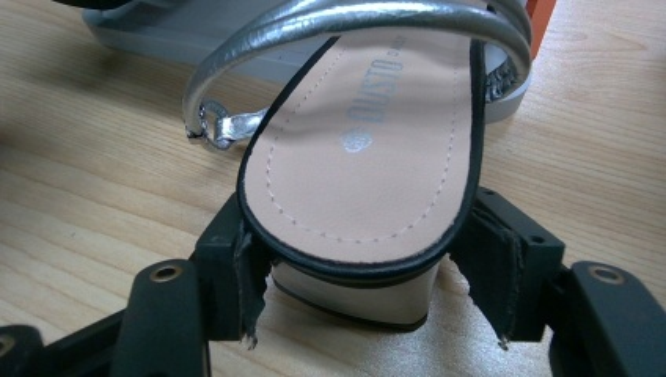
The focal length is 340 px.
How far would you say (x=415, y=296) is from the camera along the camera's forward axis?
0.074 m

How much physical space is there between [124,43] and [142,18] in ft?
0.057

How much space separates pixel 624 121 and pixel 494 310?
0.408ft

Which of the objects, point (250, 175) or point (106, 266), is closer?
point (250, 175)

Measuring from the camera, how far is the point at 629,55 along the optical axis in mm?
164

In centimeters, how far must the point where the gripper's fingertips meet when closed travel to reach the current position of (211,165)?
6.8

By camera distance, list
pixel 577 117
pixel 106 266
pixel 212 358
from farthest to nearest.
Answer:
pixel 577 117 → pixel 106 266 → pixel 212 358

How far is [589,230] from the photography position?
0.385ft

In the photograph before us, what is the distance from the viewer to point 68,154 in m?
0.149

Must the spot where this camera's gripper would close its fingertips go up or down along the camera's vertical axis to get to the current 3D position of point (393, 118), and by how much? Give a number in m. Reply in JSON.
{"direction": "up", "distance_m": 0.023}

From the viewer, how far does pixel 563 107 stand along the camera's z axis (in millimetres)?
148

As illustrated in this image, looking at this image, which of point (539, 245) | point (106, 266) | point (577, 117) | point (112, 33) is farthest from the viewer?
point (112, 33)

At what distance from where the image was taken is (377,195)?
6.1 cm

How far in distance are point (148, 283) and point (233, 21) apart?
16.4cm

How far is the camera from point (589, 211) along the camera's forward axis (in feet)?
0.398

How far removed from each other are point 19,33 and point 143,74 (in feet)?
0.325

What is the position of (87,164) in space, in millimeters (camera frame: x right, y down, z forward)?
(-105, -11, 146)

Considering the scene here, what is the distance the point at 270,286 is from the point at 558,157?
0.120m

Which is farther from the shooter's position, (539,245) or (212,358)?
(212,358)

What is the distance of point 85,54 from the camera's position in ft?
0.621

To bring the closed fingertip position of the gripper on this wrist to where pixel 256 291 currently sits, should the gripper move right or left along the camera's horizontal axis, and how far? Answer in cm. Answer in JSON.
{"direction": "left", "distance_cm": 2.5}

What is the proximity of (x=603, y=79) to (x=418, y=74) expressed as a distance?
0.131 meters

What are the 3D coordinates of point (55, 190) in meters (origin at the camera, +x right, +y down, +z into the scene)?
(-0.114, 0.001, 0.139)

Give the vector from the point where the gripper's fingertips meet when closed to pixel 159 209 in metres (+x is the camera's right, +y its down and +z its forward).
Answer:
(-0.076, 0.000, 0.019)

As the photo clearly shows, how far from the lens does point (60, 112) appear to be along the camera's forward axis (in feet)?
0.540

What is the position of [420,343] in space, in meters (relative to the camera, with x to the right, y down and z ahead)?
(0.027, 0.046, 0.101)
